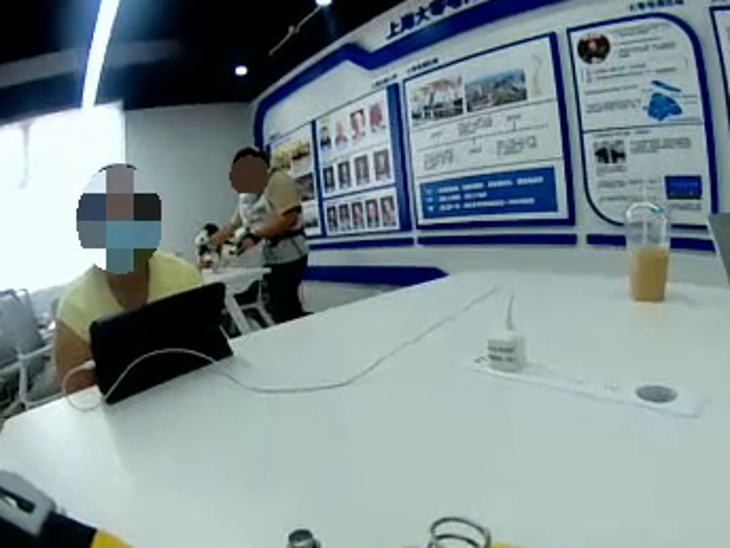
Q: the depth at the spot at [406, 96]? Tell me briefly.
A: Roughly 293 cm from the viewpoint.
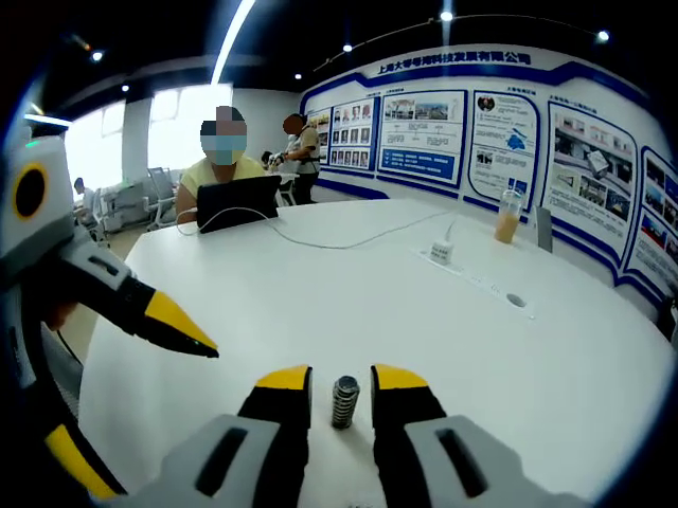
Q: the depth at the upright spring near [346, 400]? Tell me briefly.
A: Roughly 11 cm from the viewpoint.
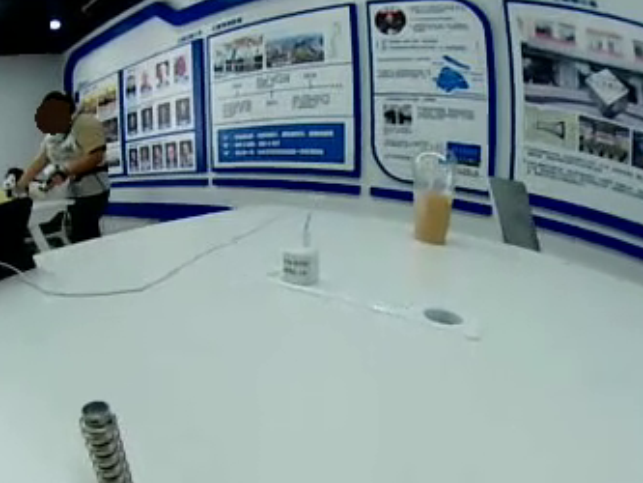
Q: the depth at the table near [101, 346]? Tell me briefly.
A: Roughly 29 cm from the viewpoint.
